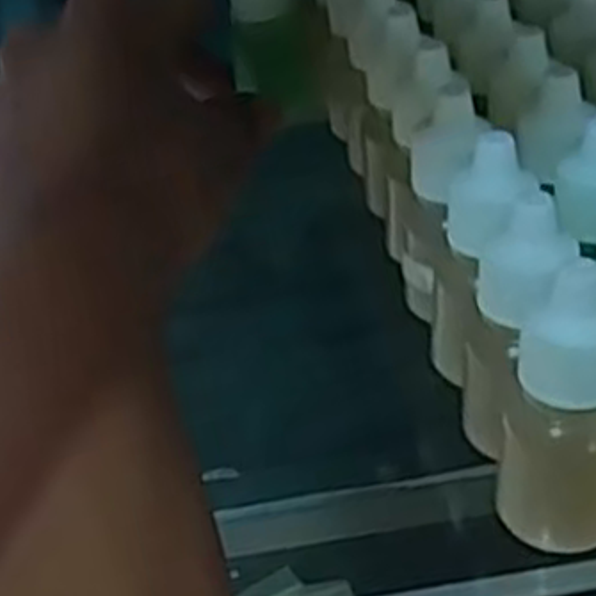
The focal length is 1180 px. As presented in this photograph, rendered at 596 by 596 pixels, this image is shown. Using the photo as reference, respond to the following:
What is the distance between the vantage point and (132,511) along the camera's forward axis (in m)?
0.188

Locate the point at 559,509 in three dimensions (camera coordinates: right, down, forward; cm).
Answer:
(4.7, 3.8, 21.9)

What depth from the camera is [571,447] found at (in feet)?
0.694

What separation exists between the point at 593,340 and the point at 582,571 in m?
0.051

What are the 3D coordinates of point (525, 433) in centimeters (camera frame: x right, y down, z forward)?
(4.0, 2.4, 21.4)

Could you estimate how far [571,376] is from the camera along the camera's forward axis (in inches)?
7.86

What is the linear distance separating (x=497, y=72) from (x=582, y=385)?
10.4 cm

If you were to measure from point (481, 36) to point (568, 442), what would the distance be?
0.117 meters

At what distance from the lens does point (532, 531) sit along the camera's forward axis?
8.85 inches

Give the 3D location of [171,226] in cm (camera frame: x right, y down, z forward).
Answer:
(-2.7, -1.5, 25.0)

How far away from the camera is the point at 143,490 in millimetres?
191

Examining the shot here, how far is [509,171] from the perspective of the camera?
0.231m

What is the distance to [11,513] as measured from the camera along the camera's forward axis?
0.188 meters

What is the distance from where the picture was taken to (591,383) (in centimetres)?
19.9

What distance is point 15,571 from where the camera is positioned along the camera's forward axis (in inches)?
7.02

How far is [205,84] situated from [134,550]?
206 mm

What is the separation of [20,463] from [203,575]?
0.116ft
